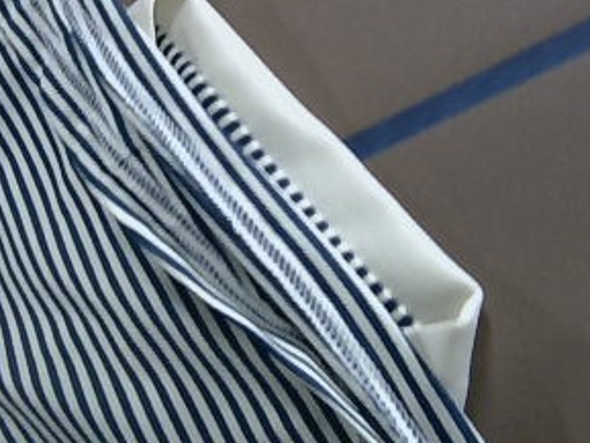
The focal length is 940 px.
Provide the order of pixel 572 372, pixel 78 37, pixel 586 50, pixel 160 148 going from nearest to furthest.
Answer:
pixel 572 372 < pixel 586 50 < pixel 160 148 < pixel 78 37

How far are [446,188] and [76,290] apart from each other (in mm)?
131

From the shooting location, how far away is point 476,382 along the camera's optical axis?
27.6 cm

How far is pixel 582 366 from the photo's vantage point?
0.872 ft

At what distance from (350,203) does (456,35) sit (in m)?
0.064

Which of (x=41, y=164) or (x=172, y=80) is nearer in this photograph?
(x=172, y=80)

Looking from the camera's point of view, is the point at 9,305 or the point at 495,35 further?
the point at 9,305

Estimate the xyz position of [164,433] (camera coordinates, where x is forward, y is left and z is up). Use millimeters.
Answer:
(301, 42, -68)

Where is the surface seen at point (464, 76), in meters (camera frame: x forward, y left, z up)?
(0.301, -0.053, 0.046)

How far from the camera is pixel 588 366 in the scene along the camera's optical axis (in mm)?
265

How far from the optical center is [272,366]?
0.293 meters

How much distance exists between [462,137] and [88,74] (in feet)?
0.452

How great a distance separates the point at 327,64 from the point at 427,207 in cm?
6.4

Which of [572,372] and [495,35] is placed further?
[495,35]

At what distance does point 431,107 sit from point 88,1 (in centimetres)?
13.0

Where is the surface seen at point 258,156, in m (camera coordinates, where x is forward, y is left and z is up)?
(0.308, 0.012, 0.021)

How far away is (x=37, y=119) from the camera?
0.356 m

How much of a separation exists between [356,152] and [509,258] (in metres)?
0.061

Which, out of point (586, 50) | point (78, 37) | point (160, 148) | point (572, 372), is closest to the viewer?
point (572, 372)

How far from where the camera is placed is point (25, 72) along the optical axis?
362 mm

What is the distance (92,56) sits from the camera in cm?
32.7

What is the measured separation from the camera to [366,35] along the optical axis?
12.55 inches

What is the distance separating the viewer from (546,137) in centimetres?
28.6
